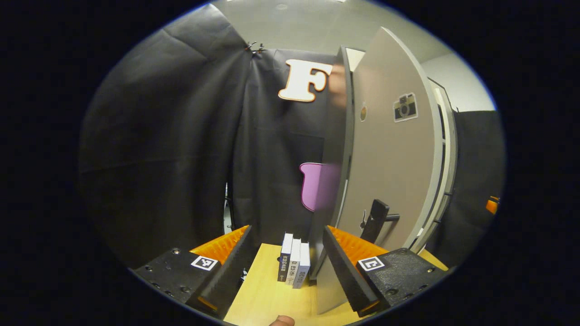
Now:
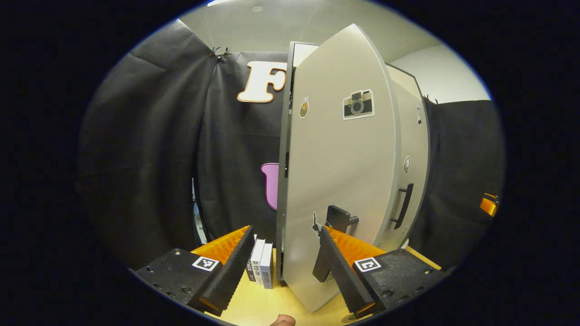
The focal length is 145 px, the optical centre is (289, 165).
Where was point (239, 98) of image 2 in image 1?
[280, 95]
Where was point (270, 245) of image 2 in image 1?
[306, 244]
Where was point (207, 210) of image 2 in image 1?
[240, 208]
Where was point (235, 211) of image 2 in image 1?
[268, 209]
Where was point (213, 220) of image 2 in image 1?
[245, 218]
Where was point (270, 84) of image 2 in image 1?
[311, 84]
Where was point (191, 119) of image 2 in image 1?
[230, 113]
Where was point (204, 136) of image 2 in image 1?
[241, 132]
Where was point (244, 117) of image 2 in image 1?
[283, 114]
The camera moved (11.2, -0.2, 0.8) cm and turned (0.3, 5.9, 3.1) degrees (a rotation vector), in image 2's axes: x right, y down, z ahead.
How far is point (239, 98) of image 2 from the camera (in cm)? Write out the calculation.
Same point in image 1: (280, 95)
Lens distortion: too large to triangulate
Depth ≈ 59.3 cm
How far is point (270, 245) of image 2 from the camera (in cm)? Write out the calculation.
Same point in image 1: (306, 244)
Lens distortion: too large to triangulate
Depth ≈ 49.5 cm
